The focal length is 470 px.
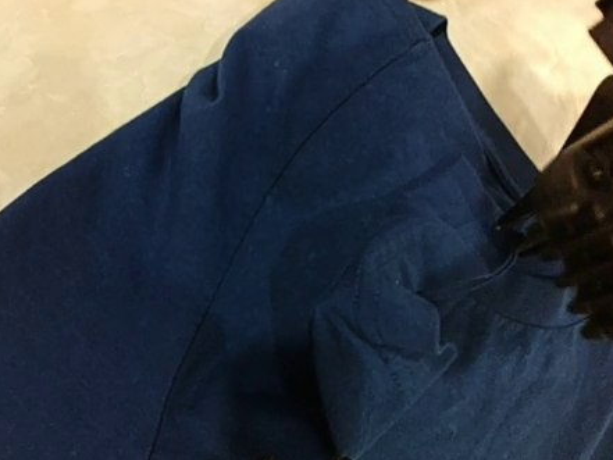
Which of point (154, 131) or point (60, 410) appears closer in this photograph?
point (60, 410)

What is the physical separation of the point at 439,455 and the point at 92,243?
0.505ft

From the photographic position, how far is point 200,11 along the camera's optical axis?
19.9cm

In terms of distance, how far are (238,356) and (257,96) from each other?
0.309 feet

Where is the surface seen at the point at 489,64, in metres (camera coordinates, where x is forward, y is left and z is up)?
(0.234, -0.100, 0.090)

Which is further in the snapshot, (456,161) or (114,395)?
(456,161)

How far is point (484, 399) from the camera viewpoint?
0.178m

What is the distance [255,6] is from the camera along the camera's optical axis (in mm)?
207

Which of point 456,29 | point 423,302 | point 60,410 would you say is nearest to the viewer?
point 60,410

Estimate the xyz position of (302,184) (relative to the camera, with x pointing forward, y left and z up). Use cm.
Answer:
(17.8, 0.2, 1.7)

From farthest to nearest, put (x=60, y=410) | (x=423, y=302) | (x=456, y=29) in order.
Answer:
(x=456, y=29), (x=423, y=302), (x=60, y=410)

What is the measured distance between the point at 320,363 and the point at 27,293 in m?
0.107

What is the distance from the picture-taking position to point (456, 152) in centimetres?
20.3

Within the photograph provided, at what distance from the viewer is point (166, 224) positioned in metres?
0.163

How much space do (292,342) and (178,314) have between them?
0.041m

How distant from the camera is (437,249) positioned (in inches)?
6.89

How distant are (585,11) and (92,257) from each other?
1.156ft

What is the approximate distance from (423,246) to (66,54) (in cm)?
17.0

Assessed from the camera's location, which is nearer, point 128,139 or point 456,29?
point 128,139

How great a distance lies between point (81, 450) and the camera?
5.35 inches

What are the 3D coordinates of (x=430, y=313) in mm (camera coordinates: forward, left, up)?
(165, -45, -30)

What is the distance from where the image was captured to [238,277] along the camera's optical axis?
0.165 m

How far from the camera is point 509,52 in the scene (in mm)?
242
